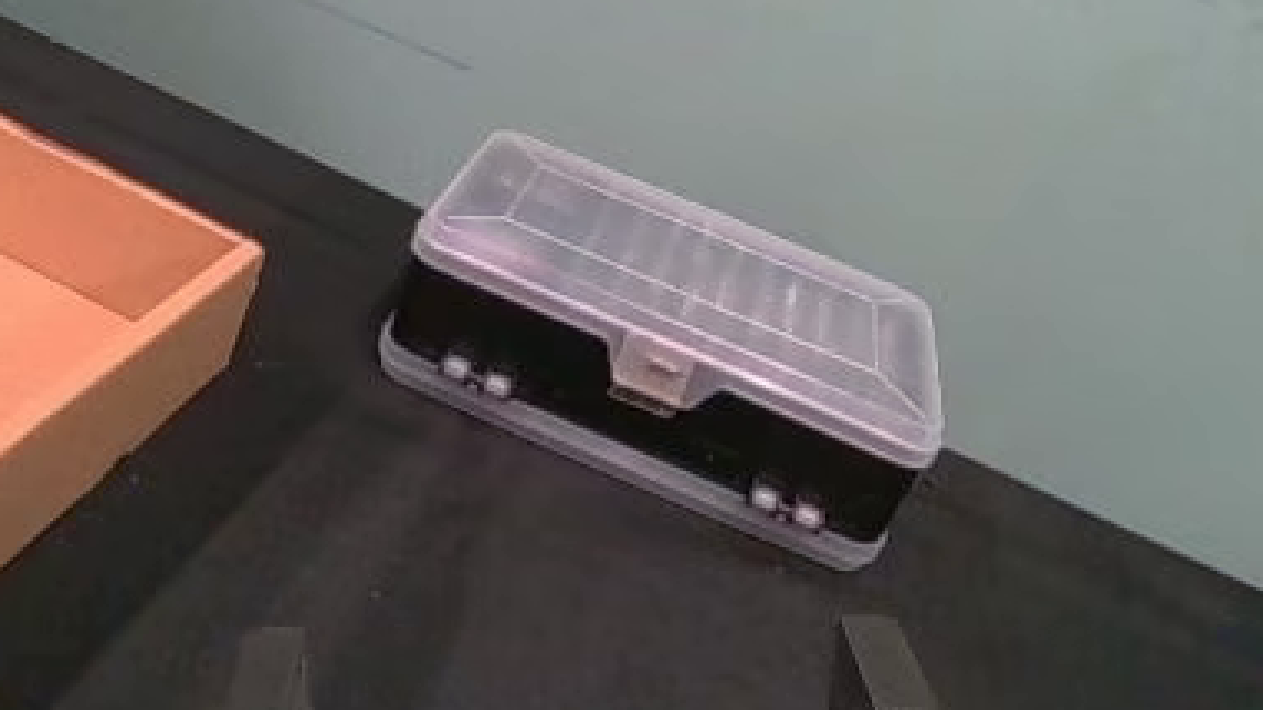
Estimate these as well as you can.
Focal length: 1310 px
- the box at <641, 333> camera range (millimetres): 352
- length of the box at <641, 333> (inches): 5.9
